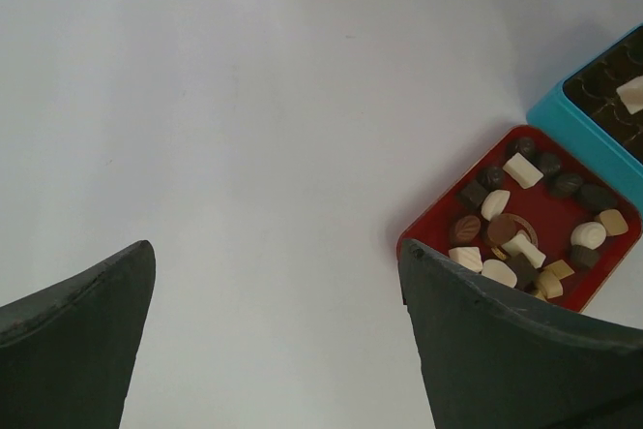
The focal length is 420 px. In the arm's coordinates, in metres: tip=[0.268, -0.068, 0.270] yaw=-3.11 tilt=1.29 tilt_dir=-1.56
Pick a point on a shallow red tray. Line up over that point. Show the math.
Shallow red tray: pixel (553, 215)
Spot straight below the gripper: (265, 328)
Gap right in the picture ≈ 0.310 m
Gap up in the picture ≈ 0.115 m
Picture right, in the arm's axes = (cos(yaw), sin(yaw)) = (cos(-3.11), sin(-3.11)) = (-1.000, -0.032)
Picture up, in the arm's axes = (-sin(yaw), cos(yaw)) = (0.032, -1.000)
Move = gap right * picture right + gap up * picture up = 0.310 * (-1.000, -0.032) + 0.115 * (0.032, -1.000) = (-0.306, -0.125) m
Goal = tip + move = (0.268, -0.068) + (-0.306, -0.125) = (-0.038, -0.193) m
Distance to move = sqrt((-0.306)^2 + (-0.125)^2) = 0.331 m
Lined up already (within 0.02 m)? 0.331 >= 0.02, so no
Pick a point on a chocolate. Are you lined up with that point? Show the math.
Chocolate: pixel (464, 230)
Spot straight below the gripper: (265, 328)
Gap right in the picture ≈ 0.199 m
Gap up in the picture ≈ 0.092 m
Picture right, in the arm's axes = (cos(yaw), sin(yaw)) = (cos(-3.11), sin(-3.11)) = (-1.000, -0.032)
Picture up, in the arm's axes = (-sin(yaw), cos(yaw)) = (0.032, -1.000)
Move = gap right * picture right + gap up * picture up = 0.199 * (-1.000, -0.032) + 0.092 * (0.032, -1.000) = (-0.196, -0.098) m
Goal = tip + move = (0.268, -0.068) + (-0.196, -0.098) = (0.072, -0.166) m
Distance to move = sqrt((-0.196)^2 + (-0.098)^2) = 0.219 m
Lined up (within 0.02 m)? 0.219 >= 0.02, so no
